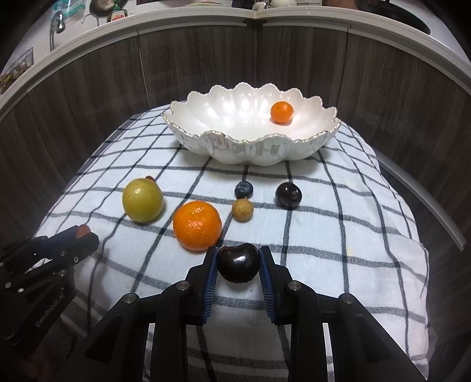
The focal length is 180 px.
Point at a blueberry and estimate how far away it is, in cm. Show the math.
Location: (244, 190)
Edge pixels: (234, 190), (253, 188)
Size in pixels = √((253 − 234)² + (190 − 188)²) = 19 px
Real size ≈ 2.1 cm
Depth = focal length × real size ÷ size in pixels = 180 × 2.1 ÷ 19 = 19.9 cm
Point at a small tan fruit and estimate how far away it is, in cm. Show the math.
Location: (243, 207)
Edge pixels: (242, 198), (242, 221)
Size in pixels = 221 − 198 = 23 px
Real size ≈ 2.2 cm
Depth = focal length × real size ÷ size in pixels = 180 × 2.2 ÷ 23 = 17.2 cm
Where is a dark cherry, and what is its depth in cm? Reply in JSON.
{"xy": [238, 264], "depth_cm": 10.6}
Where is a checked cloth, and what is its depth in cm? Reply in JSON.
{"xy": [350, 236], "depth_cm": 16.4}
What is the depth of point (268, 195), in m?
0.211
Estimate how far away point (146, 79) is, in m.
0.418
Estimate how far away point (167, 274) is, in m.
0.145
